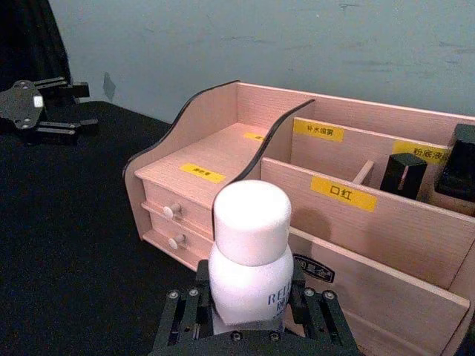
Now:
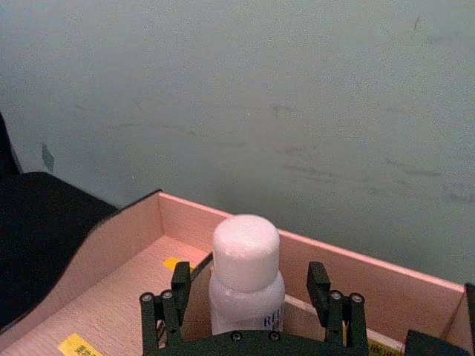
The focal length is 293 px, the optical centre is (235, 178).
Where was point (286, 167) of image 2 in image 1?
[347, 62]
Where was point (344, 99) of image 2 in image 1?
out of view
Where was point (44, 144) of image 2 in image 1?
[106, 72]
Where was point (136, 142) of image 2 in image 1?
[204, 58]
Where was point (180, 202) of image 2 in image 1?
[258, 87]
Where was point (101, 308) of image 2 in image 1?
[202, 153]
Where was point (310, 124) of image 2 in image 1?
[374, 18]
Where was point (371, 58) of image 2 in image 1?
out of view
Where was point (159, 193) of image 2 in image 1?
[238, 83]
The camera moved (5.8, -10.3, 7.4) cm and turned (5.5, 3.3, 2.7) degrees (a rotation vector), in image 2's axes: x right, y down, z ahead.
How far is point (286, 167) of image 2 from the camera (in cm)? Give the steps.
In image 1: (347, 62)
Lens distortion: small
Without the rotation = (347, 62) rotated by (-5.5, -3.3, -2.7) degrees = (320, 91)
Shift in y = 91 - 167 = -76 px
Pixels from centre = 91 - 178 = -87 px
Depth = (focal length · move down - pixels from centre · move ahead) / shift = (293 · (-10.3) - (-87) · 7.4) / (-76) = (-3017.9 - (-643.8)) / (-76) = -2374.1 / (-76) = 31.2 cm
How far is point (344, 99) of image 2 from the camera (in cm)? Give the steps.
In image 1: out of view, so can't triangulate
Depth by eye ≈ 24.6 cm
